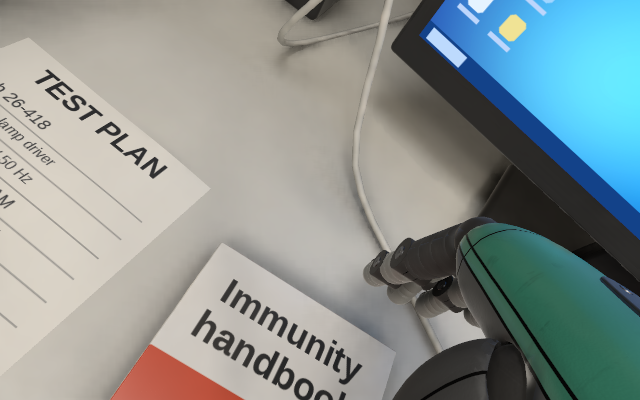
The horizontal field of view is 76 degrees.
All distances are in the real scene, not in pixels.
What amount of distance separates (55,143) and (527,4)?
27.4cm

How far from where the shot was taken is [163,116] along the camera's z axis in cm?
26.9

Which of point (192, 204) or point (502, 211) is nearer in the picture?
point (192, 204)

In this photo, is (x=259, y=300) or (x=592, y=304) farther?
(x=259, y=300)

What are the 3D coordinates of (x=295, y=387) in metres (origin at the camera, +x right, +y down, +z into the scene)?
(-0.012, 0.095, 0.208)

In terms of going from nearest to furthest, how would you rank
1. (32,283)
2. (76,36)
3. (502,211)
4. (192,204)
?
(32,283) → (192,204) → (76,36) → (502,211)

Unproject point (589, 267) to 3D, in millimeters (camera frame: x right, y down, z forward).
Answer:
(70, 18, 107)

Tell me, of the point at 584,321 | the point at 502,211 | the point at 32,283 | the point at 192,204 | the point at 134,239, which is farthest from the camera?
the point at 502,211

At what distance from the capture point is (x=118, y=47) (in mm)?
281

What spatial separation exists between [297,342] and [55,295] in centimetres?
12.1

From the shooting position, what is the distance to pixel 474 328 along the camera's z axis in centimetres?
28.9

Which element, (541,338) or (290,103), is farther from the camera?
(290,103)

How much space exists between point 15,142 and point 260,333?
0.168m

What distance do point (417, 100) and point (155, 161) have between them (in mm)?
248

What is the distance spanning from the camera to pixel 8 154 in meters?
0.219

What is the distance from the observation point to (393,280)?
0.624 feet

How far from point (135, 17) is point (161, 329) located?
0.228 meters

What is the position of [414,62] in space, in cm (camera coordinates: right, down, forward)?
(6.5, -9.5, 28.5)

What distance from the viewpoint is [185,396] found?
0.187m

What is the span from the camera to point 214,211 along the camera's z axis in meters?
0.252

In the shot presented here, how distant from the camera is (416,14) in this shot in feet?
0.872

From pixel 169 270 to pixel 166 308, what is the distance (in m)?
0.021

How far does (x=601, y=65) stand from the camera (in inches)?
8.73
